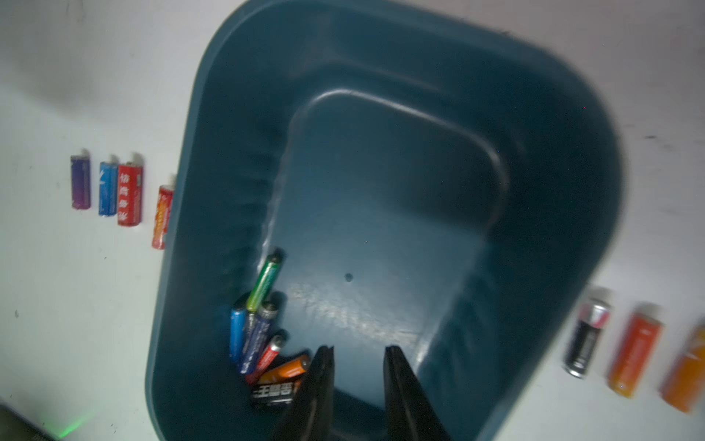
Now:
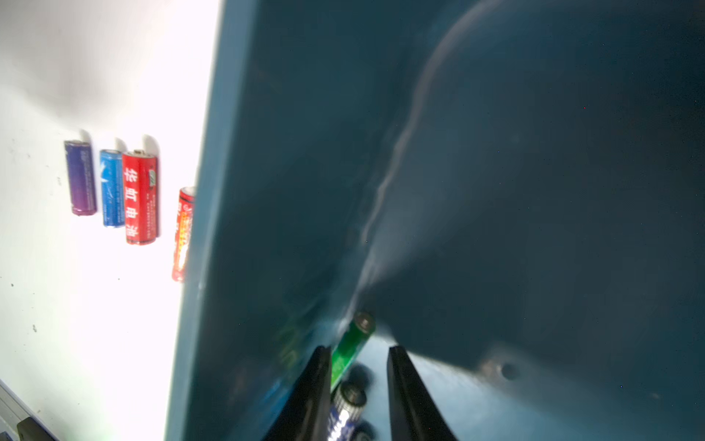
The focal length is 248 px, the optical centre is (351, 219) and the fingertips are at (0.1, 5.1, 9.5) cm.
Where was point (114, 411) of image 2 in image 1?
[91, 374]
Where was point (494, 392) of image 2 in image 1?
[343, 291]
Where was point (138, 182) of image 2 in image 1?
[130, 183]
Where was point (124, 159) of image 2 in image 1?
[120, 168]
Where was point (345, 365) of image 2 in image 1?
[265, 288]
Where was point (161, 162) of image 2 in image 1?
[146, 170]
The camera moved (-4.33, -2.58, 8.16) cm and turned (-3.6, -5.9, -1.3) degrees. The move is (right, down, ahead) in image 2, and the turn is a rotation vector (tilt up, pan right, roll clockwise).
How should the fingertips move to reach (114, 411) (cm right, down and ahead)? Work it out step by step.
In image 1: (91, 374)
Lens distortion: small
Without the rotation = (91, 374) rotated by (3.6, 5.9, 1.3) degrees = (144, 335)
Parallax in y = 335 - 411 = -76 px
Pixels from centre = 335 - 219 = 116 px
Depth = (focal length · move down - pixels from centre · move ahead) / parallax = (248 · (-2.58) - 116 · 8.16) / (-76) = (-639.84 - 946.56) / (-76) = -1586.4 / (-76) = 20.9 cm
Right of the camera ≈ -20.2 cm
Down from the camera ≈ 15.1 cm
From the fingertips = (right, down, depth) - fingertips = (-20.2, 15.1, 20.9) - (0.1, 5.1, 9.5) = (-20.3, 10.0, 11.4) cm
Between the fingers? no
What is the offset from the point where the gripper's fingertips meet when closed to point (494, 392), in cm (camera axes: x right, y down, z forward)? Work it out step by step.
In image 1: (343, 291)
Lens distortion: small
Without the rotation = (343, 291) rotated by (3.6, 5.9, 1.3) degrees = (367, 275)
Parallax in x = 367 - 494 = -127 px
Pixels from centre = 367 - 351 = 16 px
Depth = (focal length · move right - pixels from centre · move ahead) / parallax = (248 · (-4.33) - 16 · 8.16) / (-127) = (-1073.84 - 130.56) / (-127) = -1204.4 / (-127) = 9.5 cm
Right of the camera ≈ 5.4 cm
Down from the camera ≈ 6.1 cm
From the fingertips = (right, down, depth) - fingertips = (5.4, 6.1, 9.5) - (0.1, 5.1, 9.5) = (5.3, 1.0, 0.0) cm
Between the fingers? no
